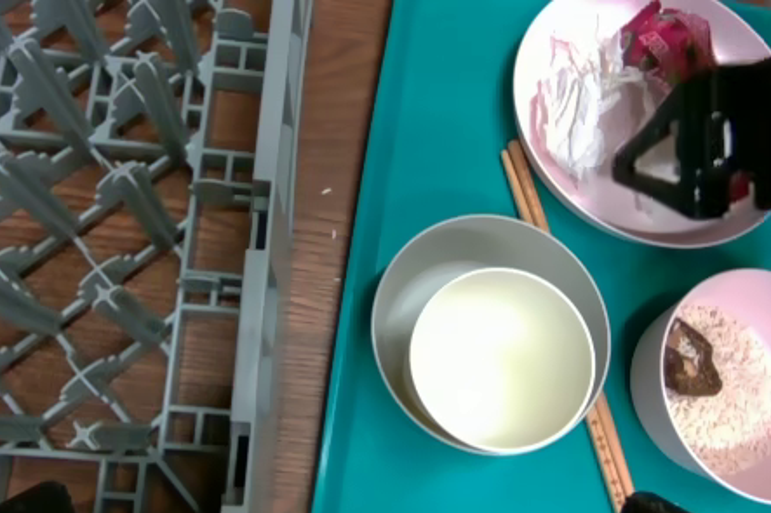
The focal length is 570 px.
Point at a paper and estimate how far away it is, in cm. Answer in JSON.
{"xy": [583, 105], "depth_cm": 35.5}
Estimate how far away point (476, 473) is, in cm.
30.7
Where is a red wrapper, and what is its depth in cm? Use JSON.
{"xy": [660, 37], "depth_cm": 34.3}
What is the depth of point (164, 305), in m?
0.309
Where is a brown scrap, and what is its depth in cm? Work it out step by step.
Position in the image: (695, 357)
Endpoints: (692, 327), (692, 395)
Span in pixels = 395 − 327 = 68 px
True span ≈ 3.9 cm
Depth = focal length × true span ÷ span in pixels = 570 × 3.9 ÷ 68 = 32.7 cm
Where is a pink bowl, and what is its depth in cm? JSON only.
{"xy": [744, 383], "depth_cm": 32.3}
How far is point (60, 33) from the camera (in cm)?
32.9
